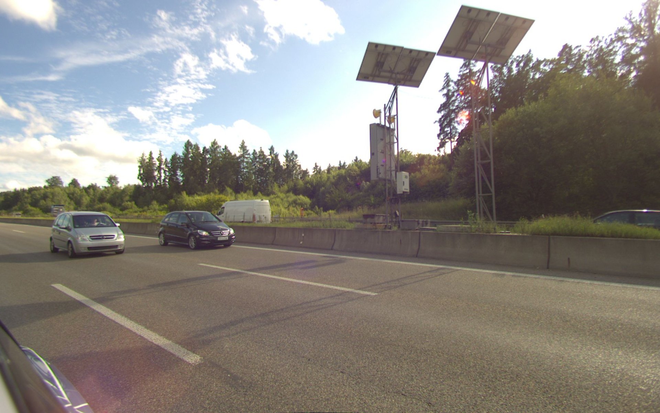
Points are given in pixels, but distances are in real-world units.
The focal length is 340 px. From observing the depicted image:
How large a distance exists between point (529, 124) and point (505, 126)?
6.42ft

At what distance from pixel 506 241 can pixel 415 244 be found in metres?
2.65

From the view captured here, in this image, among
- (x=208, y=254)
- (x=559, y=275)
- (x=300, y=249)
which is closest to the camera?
(x=559, y=275)

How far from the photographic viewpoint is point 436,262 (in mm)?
9686

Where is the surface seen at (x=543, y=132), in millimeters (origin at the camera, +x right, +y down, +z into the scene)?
(16643, -5352, 26073)

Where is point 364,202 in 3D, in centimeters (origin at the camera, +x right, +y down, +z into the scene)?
(579, -33, 4967)

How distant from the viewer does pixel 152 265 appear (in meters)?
10.1

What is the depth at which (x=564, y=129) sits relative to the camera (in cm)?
2465

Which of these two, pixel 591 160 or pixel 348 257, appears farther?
pixel 591 160

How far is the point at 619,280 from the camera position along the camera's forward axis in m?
6.98

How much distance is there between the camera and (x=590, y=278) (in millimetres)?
7287

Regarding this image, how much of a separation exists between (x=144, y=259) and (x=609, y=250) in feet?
43.2

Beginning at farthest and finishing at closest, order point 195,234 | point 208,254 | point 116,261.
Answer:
point 195,234 > point 208,254 > point 116,261

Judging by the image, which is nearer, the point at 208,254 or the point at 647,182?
the point at 208,254

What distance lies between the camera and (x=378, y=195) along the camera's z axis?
51496mm

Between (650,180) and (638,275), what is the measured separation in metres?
25.4

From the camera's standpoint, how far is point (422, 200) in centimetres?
4455

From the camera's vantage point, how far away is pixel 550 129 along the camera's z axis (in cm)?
2575

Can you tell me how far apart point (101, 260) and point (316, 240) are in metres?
7.49

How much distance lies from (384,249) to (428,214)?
24921 mm

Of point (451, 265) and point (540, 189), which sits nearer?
point (451, 265)

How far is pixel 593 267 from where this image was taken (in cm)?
790

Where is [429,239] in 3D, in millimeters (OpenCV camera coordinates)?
(3270, 1033, 10674)
